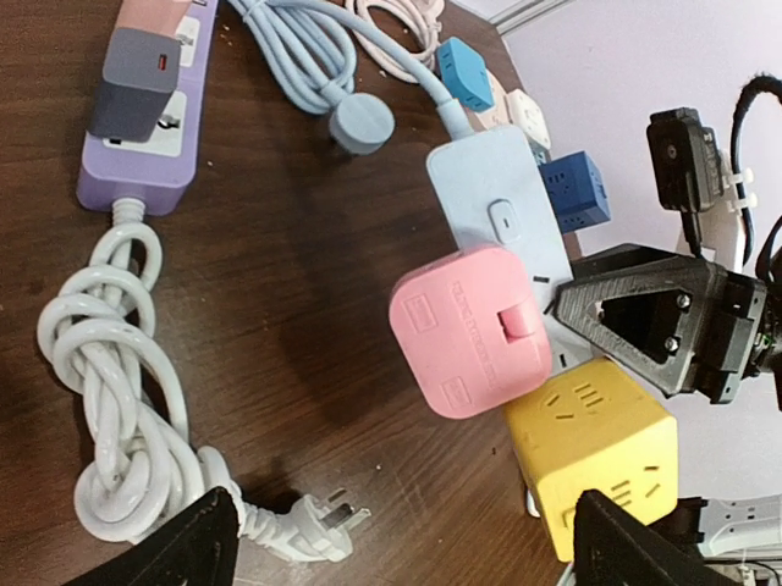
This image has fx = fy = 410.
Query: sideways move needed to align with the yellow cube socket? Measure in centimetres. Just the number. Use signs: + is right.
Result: +6.9
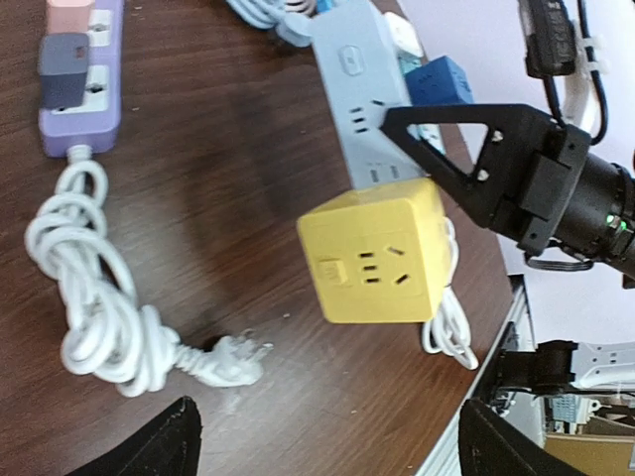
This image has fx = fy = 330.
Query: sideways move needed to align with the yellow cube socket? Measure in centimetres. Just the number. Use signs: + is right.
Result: +1.9
